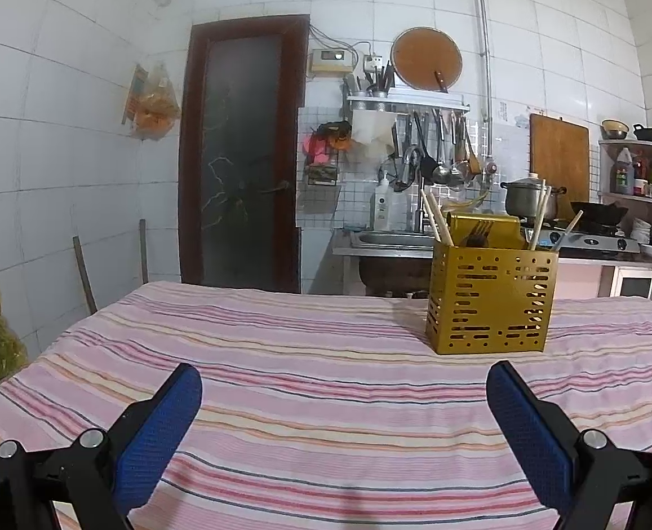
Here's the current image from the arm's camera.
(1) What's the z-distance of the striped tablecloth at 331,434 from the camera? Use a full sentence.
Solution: The striped tablecloth at 331,434 has a depth from the camera of 248 mm.
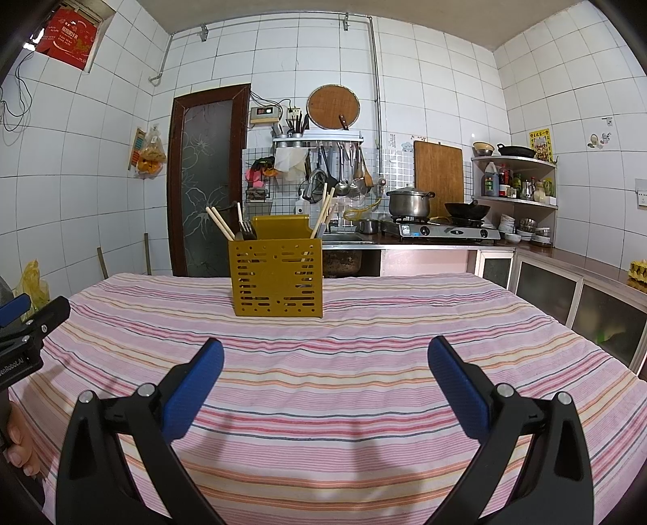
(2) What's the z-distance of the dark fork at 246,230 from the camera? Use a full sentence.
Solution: The dark fork at 246,230 has a depth from the camera of 447 mm.
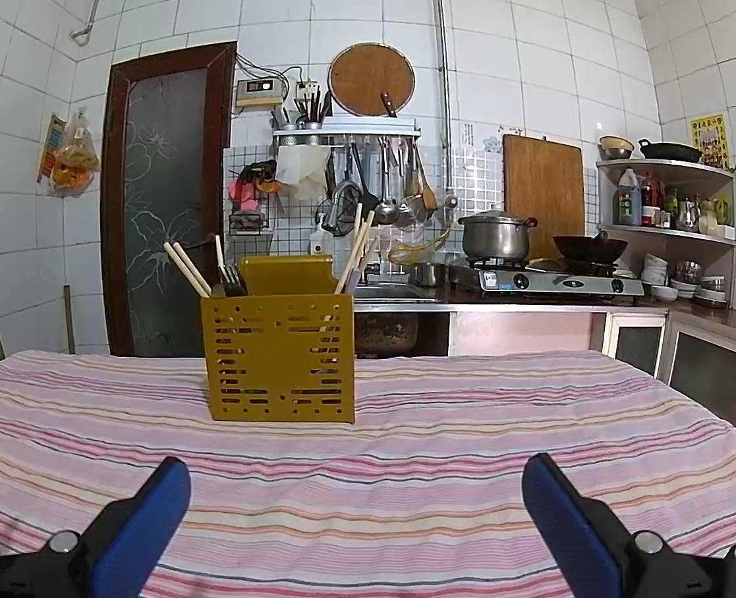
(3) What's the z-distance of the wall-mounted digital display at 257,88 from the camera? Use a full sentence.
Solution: The wall-mounted digital display at 257,88 has a depth from the camera of 1550 mm.
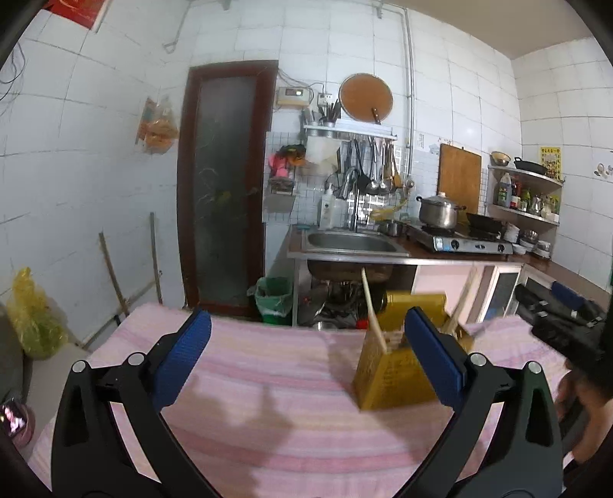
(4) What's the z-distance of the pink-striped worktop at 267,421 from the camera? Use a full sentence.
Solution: The pink-striped worktop at 267,421 has a depth from the camera of 255 mm.
